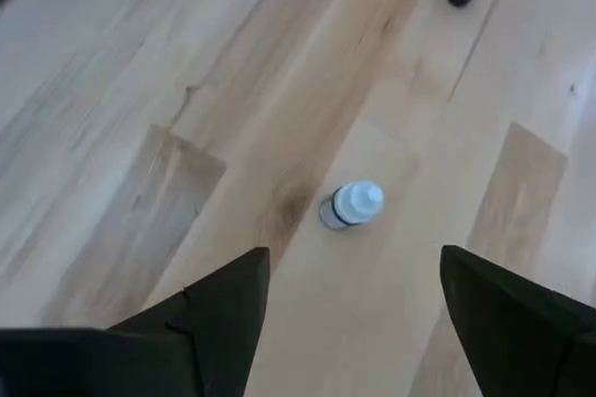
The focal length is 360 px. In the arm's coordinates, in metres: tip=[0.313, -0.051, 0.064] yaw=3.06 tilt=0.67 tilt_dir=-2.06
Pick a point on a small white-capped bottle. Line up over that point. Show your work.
Small white-capped bottle: at (352, 206)
Spot straight below the gripper: (301, 277)
Offset right in the picture ≈ 0.011 m
Offset up in the picture ≈ 0.027 m
Picture right, in the arm's axes = (cos(yaw), sin(yaw)) = (cos(3.06), sin(3.06)) = (-0.997, 0.082)
Picture up, in the arm's axes = (-sin(yaw), cos(yaw)) = (-0.082, -0.997)
Move = offset right × picture right + offset up × picture up = 0.011 × (-0.997, 0.082) + 0.027 × (-0.082, -0.997) = (-0.013, -0.026) m
New position = tip + move = (0.313, -0.051) + (-0.013, -0.026) = (0.300, -0.077) m
Length of the move = √((-0.013)² + (-0.026)²) = 0.029 m
Already lined up (within 0.02 m)? 0.029 ≥ 0.02, so no
